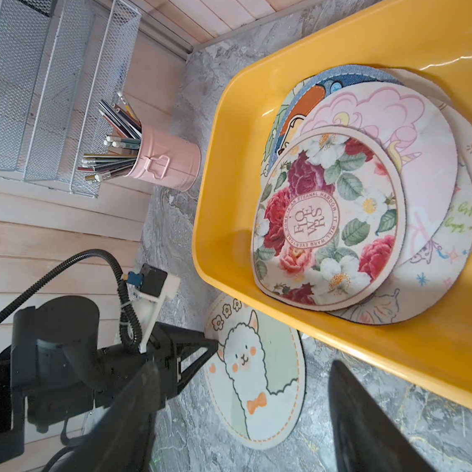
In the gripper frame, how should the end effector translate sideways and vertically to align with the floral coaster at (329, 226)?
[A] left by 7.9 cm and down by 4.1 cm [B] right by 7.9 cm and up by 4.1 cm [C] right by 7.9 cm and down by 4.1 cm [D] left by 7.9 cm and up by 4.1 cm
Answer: [C]
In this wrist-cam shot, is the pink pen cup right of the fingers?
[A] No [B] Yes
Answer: [A]
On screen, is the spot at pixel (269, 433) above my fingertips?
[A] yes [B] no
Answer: [B]
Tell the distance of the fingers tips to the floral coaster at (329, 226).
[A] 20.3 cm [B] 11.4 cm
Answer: [A]
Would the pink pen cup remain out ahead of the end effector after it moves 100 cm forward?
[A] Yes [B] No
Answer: [B]
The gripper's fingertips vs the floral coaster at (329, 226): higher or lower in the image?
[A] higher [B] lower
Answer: [B]
